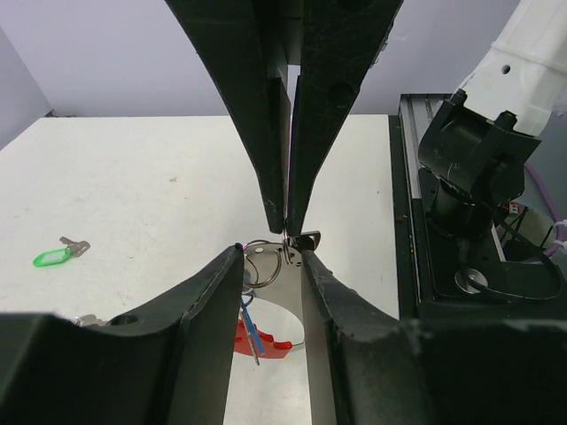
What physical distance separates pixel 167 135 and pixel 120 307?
341 mm

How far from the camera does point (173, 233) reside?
0.447 m

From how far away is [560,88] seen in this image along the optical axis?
10.46 inches

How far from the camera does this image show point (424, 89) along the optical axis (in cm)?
59.8

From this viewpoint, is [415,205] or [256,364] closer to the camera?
[256,364]

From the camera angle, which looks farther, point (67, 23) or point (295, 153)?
point (67, 23)

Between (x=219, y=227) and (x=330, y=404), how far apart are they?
0.394 meters

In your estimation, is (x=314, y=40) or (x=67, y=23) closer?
(x=314, y=40)

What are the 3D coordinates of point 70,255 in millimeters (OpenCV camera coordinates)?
(-268, 49, 438)

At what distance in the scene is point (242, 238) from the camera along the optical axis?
42.8cm

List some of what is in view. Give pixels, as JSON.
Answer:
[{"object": "blue key", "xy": [251, 326]}]

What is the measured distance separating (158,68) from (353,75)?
0.658 m

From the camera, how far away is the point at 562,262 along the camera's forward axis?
0.359m

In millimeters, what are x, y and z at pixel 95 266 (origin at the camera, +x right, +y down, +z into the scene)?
(-228, 61, 423)

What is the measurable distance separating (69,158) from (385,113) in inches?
22.39

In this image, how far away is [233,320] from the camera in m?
0.117

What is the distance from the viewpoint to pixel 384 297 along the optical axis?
1.155 feet

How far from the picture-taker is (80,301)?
388 mm
